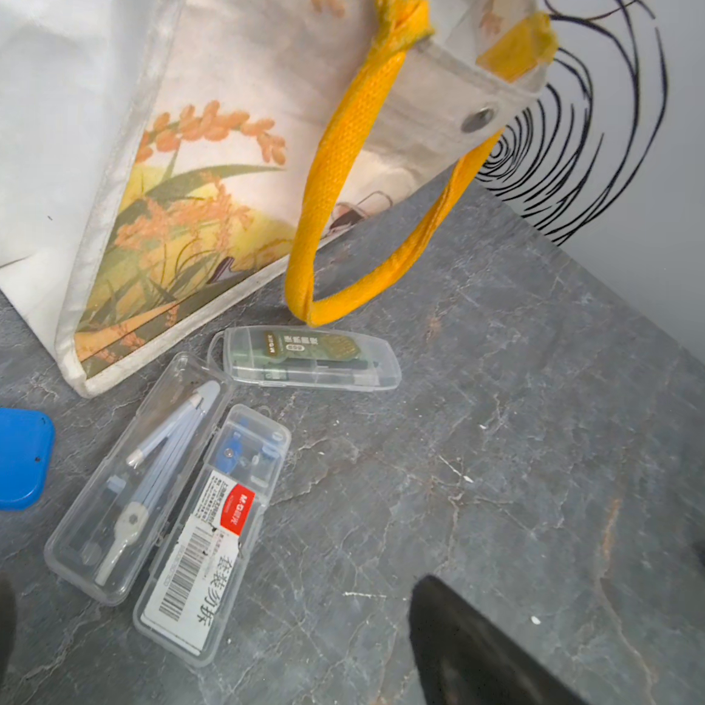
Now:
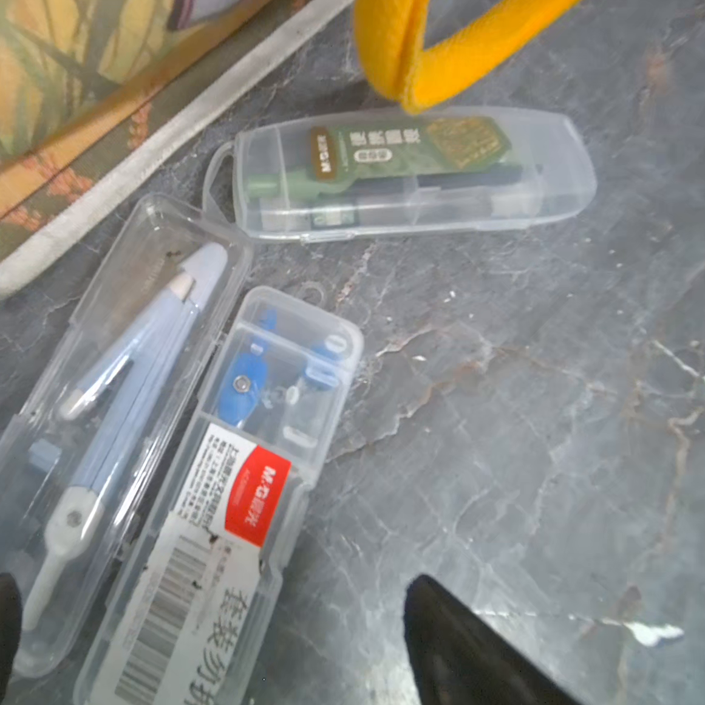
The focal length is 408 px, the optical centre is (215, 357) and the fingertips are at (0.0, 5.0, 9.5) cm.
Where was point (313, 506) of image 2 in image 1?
[265, 527]
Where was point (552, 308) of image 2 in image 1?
[388, 434]
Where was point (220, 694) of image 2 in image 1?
[216, 613]
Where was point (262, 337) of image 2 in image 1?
[239, 429]
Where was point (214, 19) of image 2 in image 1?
[225, 282]
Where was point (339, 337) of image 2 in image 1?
[279, 433]
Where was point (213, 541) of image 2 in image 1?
[214, 530]
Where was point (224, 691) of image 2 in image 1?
[219, 611]
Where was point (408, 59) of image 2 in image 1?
[307, 304]
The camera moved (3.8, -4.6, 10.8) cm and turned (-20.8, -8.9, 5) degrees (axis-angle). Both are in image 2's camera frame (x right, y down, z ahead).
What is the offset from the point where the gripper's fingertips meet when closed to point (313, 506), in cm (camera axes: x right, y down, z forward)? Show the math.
Match in image 1: (265, 527)
Lens distortion: small
Without the rotation = (265, 527) rotated by (20.8, 8.9, -5) degrees = (333, 365)
Parallax in y = 365 − 506 = -141 px
Pixels from centre = 365 − 357 = 8 px
Depth = (focal length × move down − pixels from centre × move ahead) ÷ parallax = (408 × (-4.6) − 8 × 10.8) ÷ (-141) = (-1876.8 − 86.4) ÷ (-141) = -1963.2 ÷ (-141) = 13.9 cm
Right of the camera ≈ 3.4 cm
Down from the camera ≈ 4.8 cm
Offset = (right, down, depth) − fingertips = (3.4, 4.8, 13.9) − (0.0, 5.0, 9.5) = (3.4, -0.2, 4.4) cm
Would closing now pinch that exact spot? no
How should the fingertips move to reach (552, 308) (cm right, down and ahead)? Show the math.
Match in image 1: (388, 434)
Lens distortion: small
Without the rotation = (388, 434) rotated by (20.8, 8.9, -5) degrees = (470, 264)
Parallax in x = 470 − 552 = -82 px
Pixels from centre = 470 − 215 = 255 px
Depth = (focal length × move right − pixels from centre × move ahead) ÷ parallax = (408 × 3.8 − 255 × 10.8) ÷ (-82) = (1550.4 − 2754) ÷ (-82) = -1203.6 ÷ (-82) = 14.7 cm
Right of the camera ≈ 12.2 cm
Down from the camera ≈ -1.6 cm
Offset = (right, down, depth) − fingertips = (12.2, -1.6, 14.7) − (0.0, 5.0, 9.5) = (12.2, -6.6, 5.2) cm
Would closing now pinch that exact spot? no
